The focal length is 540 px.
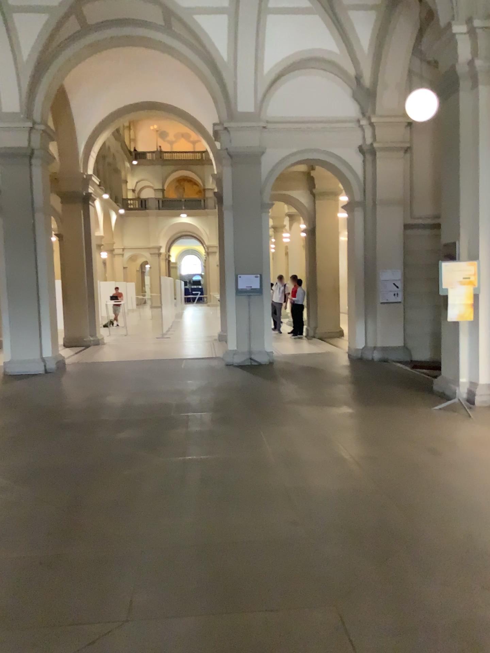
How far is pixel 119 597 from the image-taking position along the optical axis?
110 inches

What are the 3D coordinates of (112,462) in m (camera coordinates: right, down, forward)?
(-1.19, 1.28, 4.88)

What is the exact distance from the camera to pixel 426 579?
2.88 metres

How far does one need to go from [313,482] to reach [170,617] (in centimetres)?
194

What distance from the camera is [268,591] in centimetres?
281

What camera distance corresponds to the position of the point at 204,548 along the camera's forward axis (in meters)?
3.28

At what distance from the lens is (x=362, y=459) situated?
15.8 feet

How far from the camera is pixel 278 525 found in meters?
3.57

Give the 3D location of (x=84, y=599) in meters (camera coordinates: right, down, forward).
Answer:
(-0.82, 1.44, 2.78)

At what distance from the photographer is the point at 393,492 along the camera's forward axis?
4047 millimetres

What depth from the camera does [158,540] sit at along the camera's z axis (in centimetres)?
339

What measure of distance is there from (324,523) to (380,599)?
88 cm

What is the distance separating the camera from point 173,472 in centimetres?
462

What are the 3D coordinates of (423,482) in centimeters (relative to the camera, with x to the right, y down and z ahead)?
(140, 127, 423)
